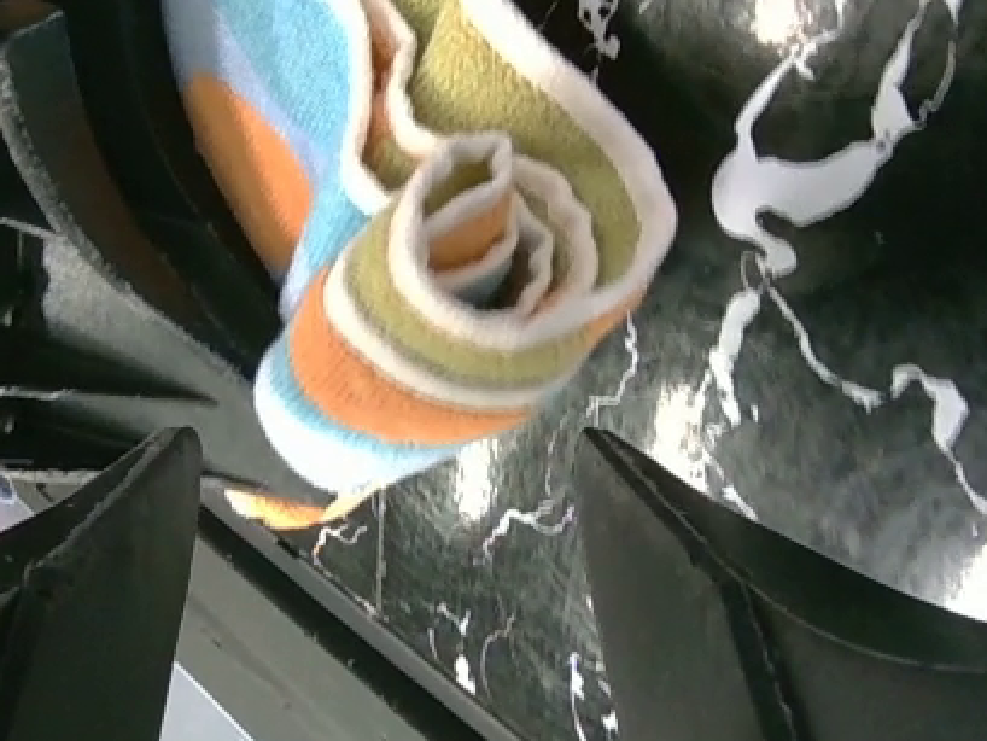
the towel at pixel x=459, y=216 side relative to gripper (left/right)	right
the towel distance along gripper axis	0.015 metres
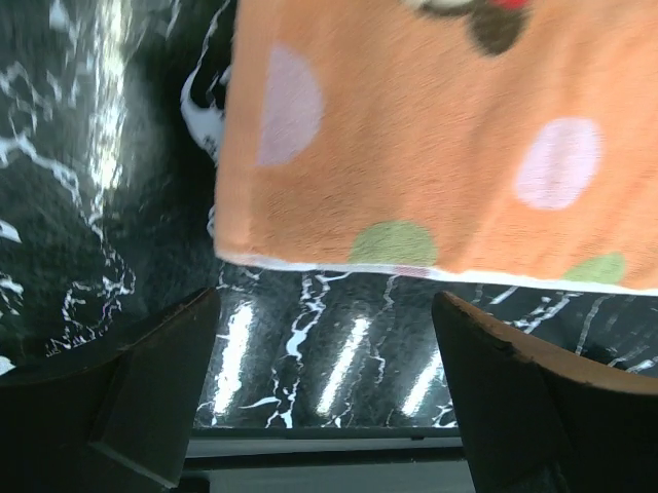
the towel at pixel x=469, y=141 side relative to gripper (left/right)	right
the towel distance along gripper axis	0.063 metres
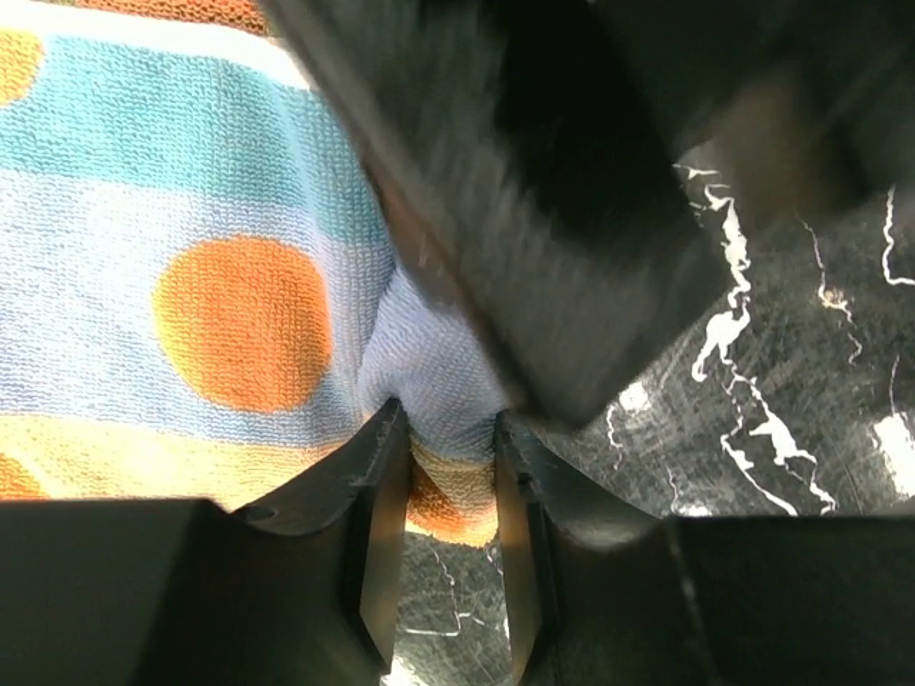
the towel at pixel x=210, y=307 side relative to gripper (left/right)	left
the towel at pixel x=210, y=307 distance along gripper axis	0.013 metres
